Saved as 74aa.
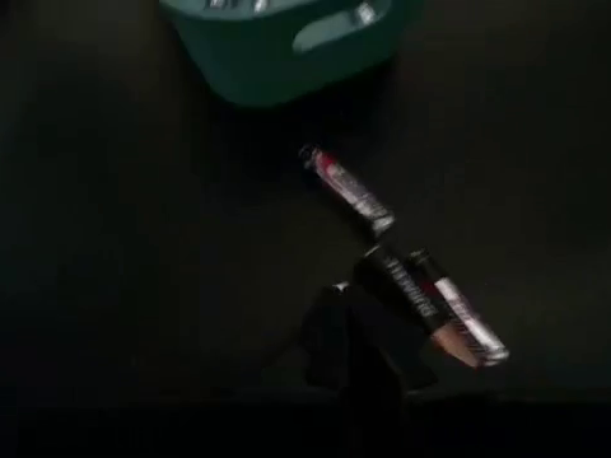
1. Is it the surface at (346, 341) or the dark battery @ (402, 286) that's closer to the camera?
The surface at (346, 341) is closer to the camera.
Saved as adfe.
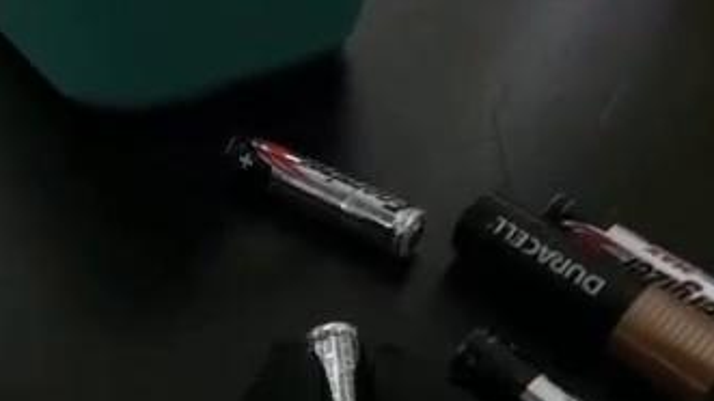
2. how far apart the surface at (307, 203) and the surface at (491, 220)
3.3 cm or so.
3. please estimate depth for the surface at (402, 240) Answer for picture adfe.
Estimated at 11.8 cm.
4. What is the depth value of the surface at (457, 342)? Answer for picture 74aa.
Maybe 13.8 cm.
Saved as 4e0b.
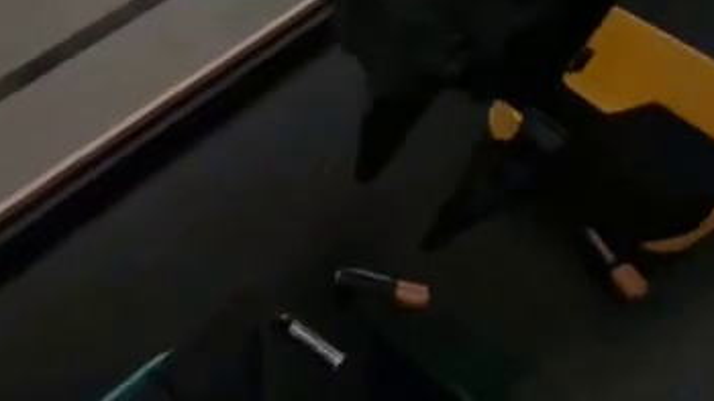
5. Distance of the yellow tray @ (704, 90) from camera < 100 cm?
yes
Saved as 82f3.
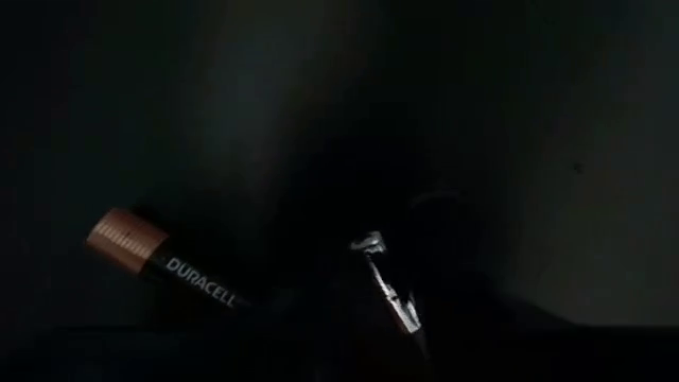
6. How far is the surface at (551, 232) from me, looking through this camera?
Looks like 10.7 cm.
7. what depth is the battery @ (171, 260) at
Estimated at 9.2 cm.
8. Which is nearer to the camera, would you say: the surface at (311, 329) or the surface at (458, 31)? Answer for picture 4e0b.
The closer one is the surface at (458, 31).
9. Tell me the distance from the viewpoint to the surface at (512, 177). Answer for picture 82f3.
Roughly 10.3 cm from the viewpoint.
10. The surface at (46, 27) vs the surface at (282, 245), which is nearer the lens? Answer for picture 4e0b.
That would be the surface at (282, 245).
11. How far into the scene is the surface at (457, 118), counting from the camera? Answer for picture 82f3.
Roughly 9.9 cm.
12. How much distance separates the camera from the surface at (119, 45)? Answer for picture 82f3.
Somewhere near 9.0 cm.
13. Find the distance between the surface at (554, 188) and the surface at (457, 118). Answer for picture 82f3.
They're about 3.7 cm apart.
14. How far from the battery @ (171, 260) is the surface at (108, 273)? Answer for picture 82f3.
Roughly 2.5 cm in a straight line.
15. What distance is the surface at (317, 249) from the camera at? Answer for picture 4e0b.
Estimated at 38.8 cm.
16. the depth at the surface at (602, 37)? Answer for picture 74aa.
Approximately 18.3 cm.
